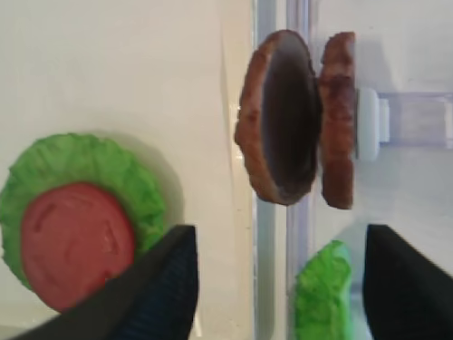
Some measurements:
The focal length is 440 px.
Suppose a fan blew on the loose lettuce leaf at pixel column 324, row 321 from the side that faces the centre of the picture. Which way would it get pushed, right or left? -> right
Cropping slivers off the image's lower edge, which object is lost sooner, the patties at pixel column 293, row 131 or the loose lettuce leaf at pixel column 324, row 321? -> the loose lettuce leaf
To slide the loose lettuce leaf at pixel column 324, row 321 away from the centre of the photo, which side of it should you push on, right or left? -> left
